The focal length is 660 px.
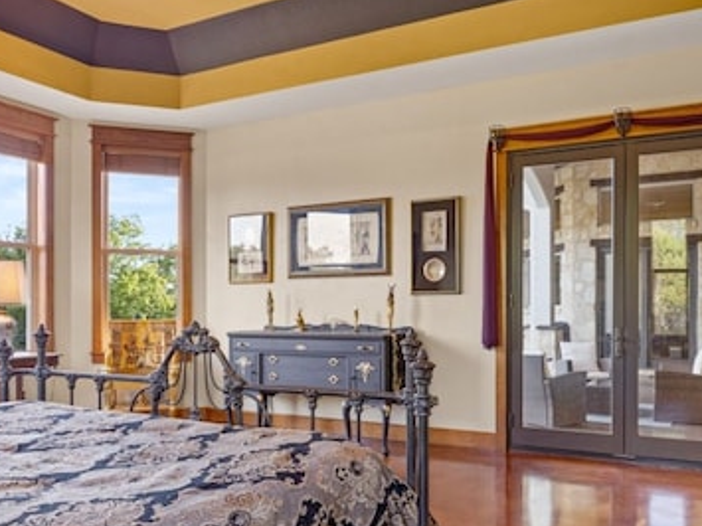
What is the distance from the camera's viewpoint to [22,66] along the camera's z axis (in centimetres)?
533

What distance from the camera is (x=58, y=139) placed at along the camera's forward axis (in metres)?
6.23

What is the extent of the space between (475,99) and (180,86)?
2.61 m

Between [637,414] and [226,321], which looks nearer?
[637,414]

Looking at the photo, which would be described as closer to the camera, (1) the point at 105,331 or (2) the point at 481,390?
(2) the point at 481,390

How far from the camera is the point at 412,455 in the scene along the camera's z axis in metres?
1.99

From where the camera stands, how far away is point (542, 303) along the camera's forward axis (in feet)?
16.6

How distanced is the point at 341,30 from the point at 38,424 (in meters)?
3.85

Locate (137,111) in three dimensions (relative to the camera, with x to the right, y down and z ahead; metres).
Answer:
(-1.88, -1.32, 6.07)

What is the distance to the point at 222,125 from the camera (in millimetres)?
6545

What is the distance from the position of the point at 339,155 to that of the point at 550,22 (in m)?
2.20

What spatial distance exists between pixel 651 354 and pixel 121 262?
477cm

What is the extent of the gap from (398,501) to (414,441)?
18 centimetres

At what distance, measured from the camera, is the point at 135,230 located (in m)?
6.52

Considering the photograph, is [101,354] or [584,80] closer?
[584,80]

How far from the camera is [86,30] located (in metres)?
5.69

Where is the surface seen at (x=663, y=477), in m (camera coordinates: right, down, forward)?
(2.08, 1.43, 4.19)

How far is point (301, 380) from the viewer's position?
5386 millimetres

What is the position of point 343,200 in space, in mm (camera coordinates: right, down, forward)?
(-60, -537, 5907)

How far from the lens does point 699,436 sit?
14.5 feet

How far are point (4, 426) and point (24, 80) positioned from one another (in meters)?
3.89
